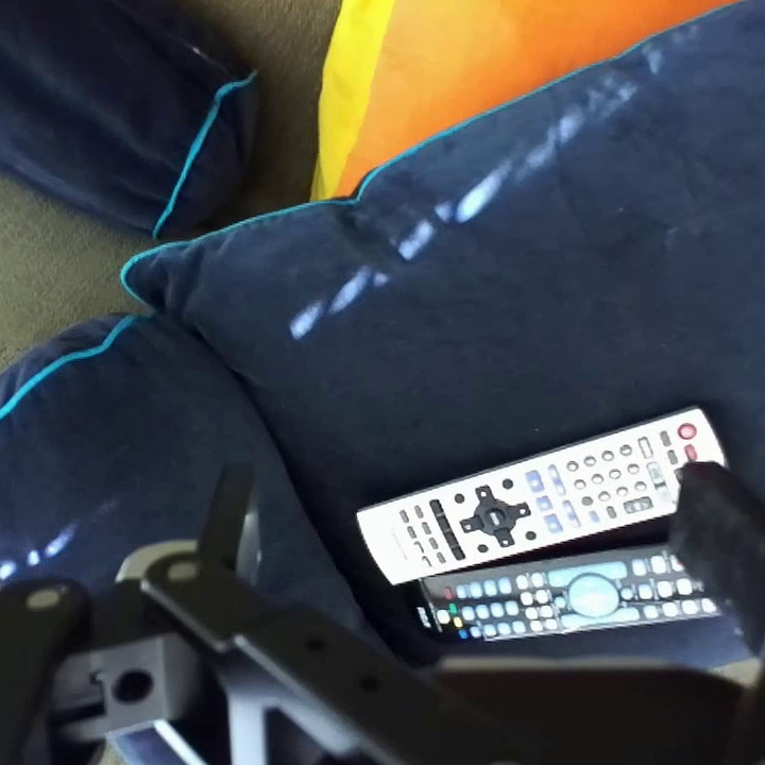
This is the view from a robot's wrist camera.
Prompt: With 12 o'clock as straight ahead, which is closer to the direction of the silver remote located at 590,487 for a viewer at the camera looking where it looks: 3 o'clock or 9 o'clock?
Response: 3 o'clock

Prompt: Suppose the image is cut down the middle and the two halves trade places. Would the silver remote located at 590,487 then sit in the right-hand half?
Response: no

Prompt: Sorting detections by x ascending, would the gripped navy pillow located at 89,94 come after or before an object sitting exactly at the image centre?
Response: before

